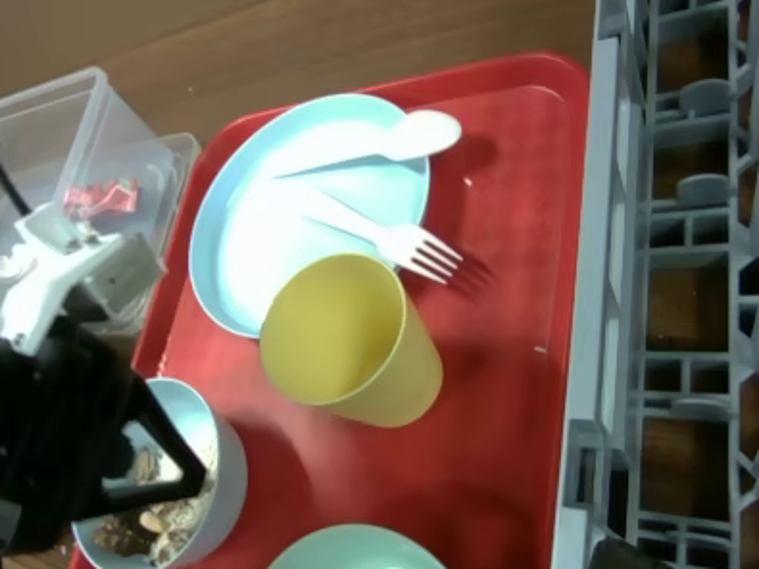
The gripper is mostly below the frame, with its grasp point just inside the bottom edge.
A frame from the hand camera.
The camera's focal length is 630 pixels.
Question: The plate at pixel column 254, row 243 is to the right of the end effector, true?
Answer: no

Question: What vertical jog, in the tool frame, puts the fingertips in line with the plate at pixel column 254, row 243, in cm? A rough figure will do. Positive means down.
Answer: 5

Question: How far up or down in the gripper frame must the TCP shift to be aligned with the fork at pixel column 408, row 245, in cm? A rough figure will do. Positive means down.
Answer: 3

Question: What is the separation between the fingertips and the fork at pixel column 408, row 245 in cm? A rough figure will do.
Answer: 28

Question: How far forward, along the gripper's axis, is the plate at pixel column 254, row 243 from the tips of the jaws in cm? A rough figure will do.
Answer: 37

